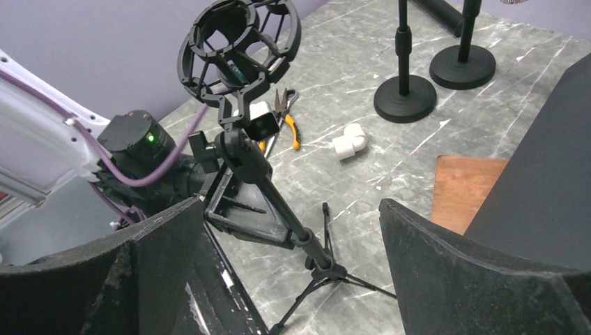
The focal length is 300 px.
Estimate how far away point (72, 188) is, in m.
0.69
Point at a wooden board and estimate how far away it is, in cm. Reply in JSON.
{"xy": [466, 174], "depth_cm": 43.3}
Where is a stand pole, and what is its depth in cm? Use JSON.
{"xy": [405, 98], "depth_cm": 53.8}
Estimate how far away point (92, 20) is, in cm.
58.9
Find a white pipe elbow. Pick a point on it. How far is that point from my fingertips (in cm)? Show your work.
Where the fingertips would meet: pixel (289, 204), depth ≈ 14.9 cm
White pipe elbow: pixel (350, 143), depth ≈ 49.9 cm
Ahead = object depth − fingertip depth = 49.9 − 14.9 = 35.0 cm
Right of the fingertips ≈ 8.7 cm
Down from the fingertips ≈ -5.6 cm
Straight-line distance = √(ahead² + right² + down²) = √(35.0² + 8.7² + (-5.6)²) = 36.5 cm
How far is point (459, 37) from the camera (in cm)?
60.9
